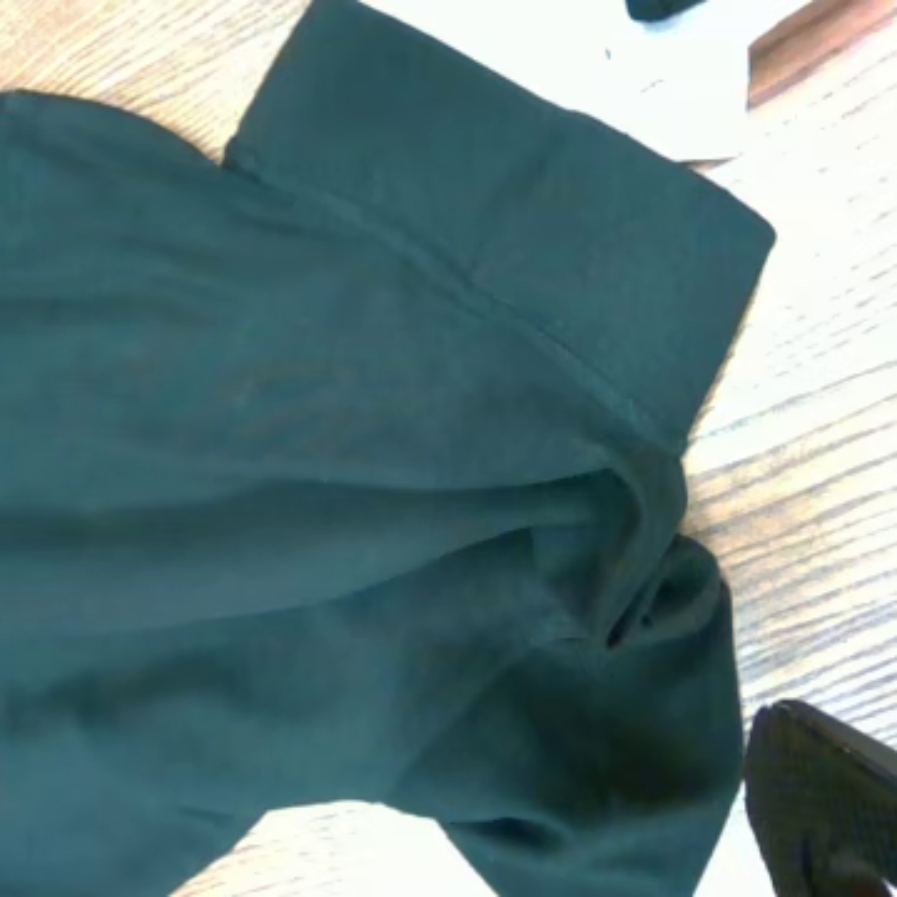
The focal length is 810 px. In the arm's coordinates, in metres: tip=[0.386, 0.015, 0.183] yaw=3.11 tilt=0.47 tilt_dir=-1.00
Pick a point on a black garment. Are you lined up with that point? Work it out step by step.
Black garment: at (170, 447)
Going straight down, the gripper lands at: (520, 529)
Gap right in the image ≈ -0.130 m
Gap up in the image ≈ 0.025 m
Image right, in the arm's axes = (cos(yaw), sin(yaw)) = (cos(3.11), sin(3.11)) = (-1.000, 0.032)
Image up, in the arm's axes = (-sin(yaw), cos(yaw)) = (-0.032, -1.000)
Move = gap right · image right + gap up · image up = -0.130 · (-1.000, 0.032) + 0.025 · (-0.032, -1.000) = (0.129, -0.029) m
New position = tip + move = (0.386, 0.015) + (0.129, -0.029) = (0.515, -0.014) m
Distance to move = √(0.129² + (-0.029)²) = 0.132 m
Lined up (within 0.02 m)? 0.132 ≥ 0.02, so no
